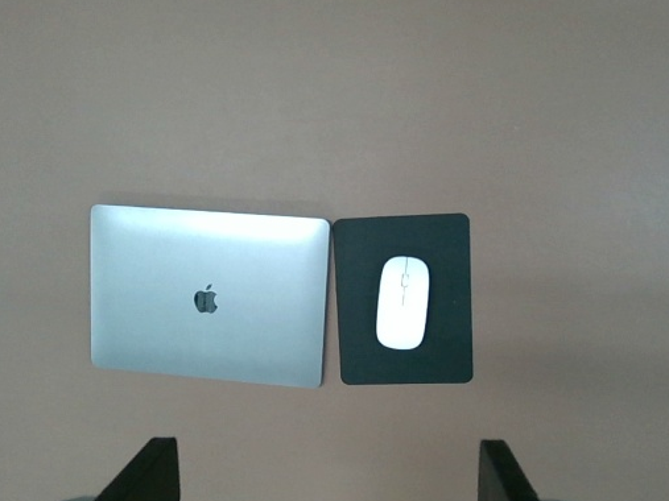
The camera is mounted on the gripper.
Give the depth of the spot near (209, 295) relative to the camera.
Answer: 64.9 centimetres
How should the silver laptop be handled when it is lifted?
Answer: Gently, with firm, even support.
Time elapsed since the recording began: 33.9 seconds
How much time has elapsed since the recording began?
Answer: 33.9 seconds
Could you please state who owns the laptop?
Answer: I cannot tell from the photo who owns the laptop.
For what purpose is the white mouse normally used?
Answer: It is normally used to move a pointer and select items on a computer screen.
